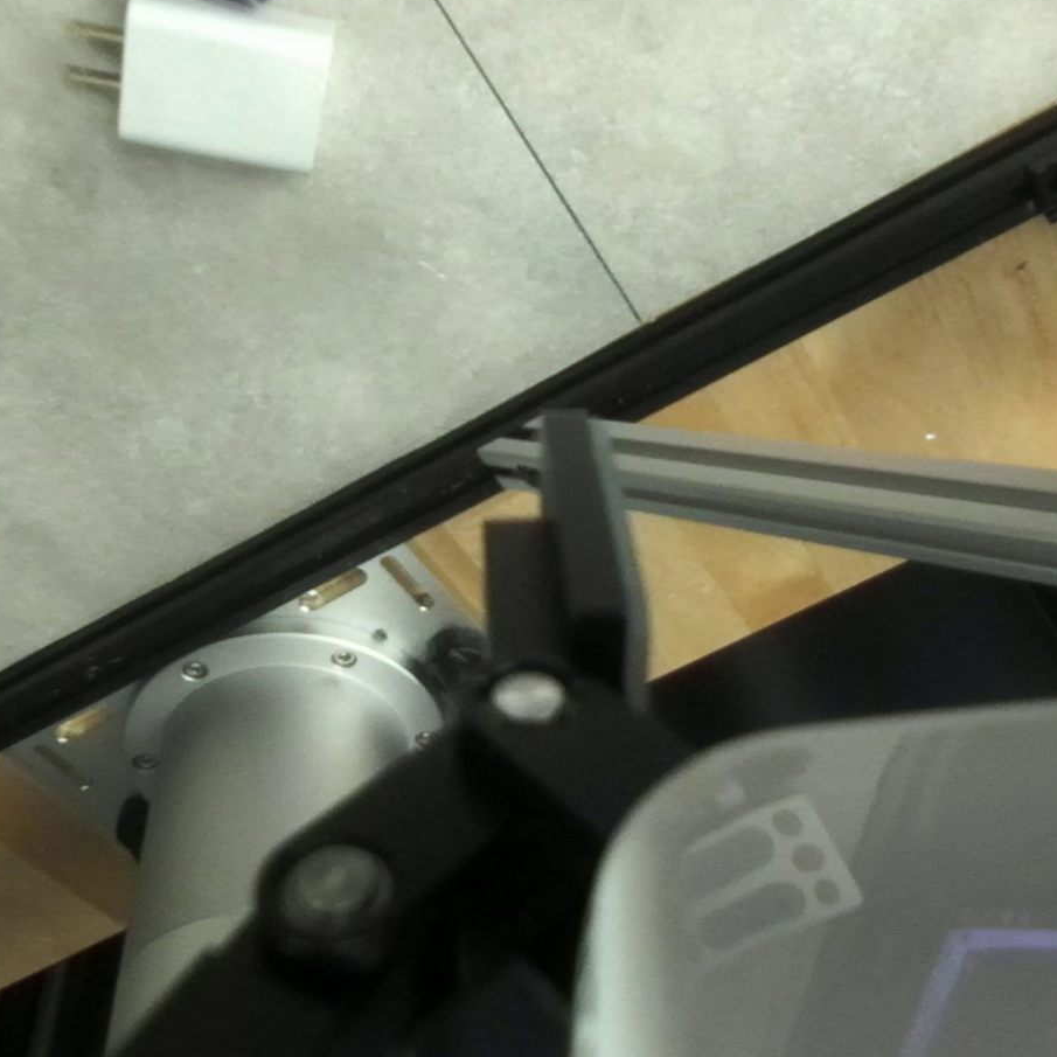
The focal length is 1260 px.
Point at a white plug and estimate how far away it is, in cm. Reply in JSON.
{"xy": [224, 64], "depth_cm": 32.2}
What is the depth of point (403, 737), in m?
0.499
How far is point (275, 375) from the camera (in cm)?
40.6
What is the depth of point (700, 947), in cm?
7.0
